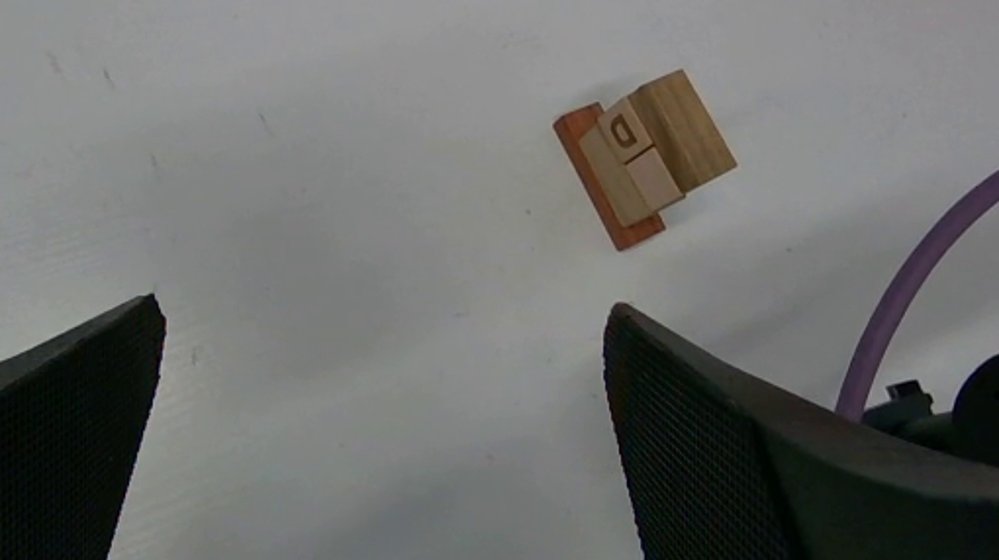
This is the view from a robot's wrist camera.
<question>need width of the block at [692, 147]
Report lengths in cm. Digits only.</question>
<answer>3.1</answer>
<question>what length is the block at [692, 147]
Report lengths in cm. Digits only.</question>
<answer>5.7</answer>
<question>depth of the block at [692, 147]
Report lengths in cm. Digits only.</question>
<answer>39.2</answer>
